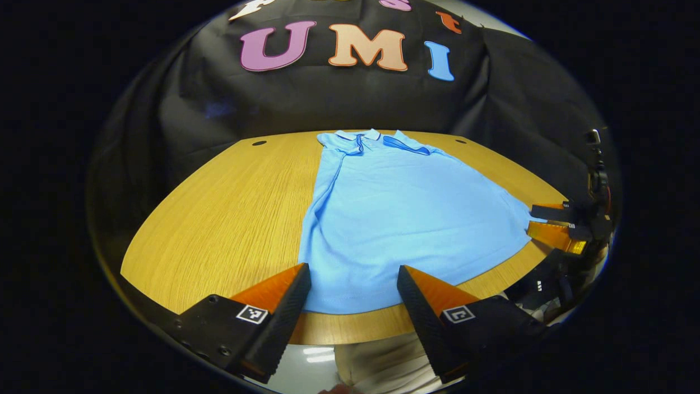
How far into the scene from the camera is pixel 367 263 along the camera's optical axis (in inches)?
6.15

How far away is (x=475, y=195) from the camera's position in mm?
253

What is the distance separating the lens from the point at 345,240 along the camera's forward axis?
0.601 feet

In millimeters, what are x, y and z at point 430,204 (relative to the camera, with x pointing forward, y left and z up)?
(236, -113, -12)

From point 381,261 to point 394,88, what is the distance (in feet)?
2.460

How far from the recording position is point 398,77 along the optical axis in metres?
0.569

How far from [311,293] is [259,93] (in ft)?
2.417

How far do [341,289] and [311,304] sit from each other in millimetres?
29

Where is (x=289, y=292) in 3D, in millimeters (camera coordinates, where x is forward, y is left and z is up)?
(96, 39, -69)

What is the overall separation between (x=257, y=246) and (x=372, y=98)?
2.333ft

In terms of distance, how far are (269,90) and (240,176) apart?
0.456 meters

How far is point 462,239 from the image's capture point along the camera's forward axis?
0.175 m

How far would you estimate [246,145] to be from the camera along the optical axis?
55.8 centimetres

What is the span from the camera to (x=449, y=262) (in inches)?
5.92

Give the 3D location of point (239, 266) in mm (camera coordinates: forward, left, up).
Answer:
(145, 114, -80)

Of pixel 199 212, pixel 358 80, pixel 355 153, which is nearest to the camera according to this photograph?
pixel 199 212

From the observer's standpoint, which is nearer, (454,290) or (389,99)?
(454,290)

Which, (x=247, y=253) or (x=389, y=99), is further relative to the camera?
(x=389, y=99)

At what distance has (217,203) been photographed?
0.242 meters

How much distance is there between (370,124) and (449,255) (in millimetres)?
683

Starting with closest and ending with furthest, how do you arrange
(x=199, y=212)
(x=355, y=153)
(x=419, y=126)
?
(x=199, y=212), (x=355, y=153), (x=419, y=126)

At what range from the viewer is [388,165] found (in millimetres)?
354

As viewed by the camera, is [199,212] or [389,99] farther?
[389,99]
